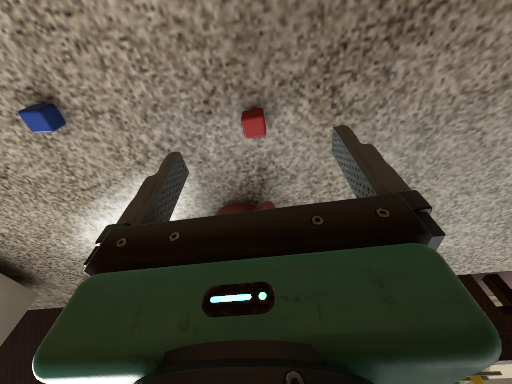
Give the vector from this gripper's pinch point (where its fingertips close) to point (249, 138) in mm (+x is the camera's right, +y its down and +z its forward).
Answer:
(-6, -17, 31)

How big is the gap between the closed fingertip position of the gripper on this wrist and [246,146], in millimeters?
60

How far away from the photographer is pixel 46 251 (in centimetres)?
33.8

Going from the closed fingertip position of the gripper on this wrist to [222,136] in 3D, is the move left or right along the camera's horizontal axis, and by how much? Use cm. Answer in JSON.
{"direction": "left", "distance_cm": 3.3}

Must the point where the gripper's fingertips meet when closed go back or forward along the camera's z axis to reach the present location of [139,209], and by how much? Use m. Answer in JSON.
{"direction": "back", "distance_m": 0.048}

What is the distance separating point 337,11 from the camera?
0.151 metres

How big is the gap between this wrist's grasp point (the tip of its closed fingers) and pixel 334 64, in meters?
0.095

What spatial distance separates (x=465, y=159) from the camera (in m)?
0.229

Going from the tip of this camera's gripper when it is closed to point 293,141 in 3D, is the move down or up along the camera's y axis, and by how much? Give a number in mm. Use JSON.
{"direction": "up", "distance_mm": 20}

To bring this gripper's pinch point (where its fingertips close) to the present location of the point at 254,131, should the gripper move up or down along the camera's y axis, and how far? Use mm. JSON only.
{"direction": "up", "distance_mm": 22}

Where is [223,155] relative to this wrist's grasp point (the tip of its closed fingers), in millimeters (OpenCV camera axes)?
(-34, -8, 64)

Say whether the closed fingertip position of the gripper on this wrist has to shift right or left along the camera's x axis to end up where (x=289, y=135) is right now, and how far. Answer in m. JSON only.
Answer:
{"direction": "right", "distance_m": 0.033}

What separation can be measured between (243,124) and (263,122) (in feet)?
0.056

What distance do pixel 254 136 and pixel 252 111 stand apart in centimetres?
2.1

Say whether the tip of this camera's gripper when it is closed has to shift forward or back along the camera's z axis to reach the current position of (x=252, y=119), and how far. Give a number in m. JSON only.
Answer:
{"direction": "forward", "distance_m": 0.019}

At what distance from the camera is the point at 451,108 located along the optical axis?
0.194 m

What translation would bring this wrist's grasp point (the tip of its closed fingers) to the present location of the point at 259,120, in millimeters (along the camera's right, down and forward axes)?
(3, -29, 19)

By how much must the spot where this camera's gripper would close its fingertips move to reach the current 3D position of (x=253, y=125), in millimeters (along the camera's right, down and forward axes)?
(-2, -26, 22)

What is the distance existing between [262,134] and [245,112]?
0.080ft

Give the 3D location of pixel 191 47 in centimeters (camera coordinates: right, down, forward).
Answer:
(-4.9, -11.0, 16.5)
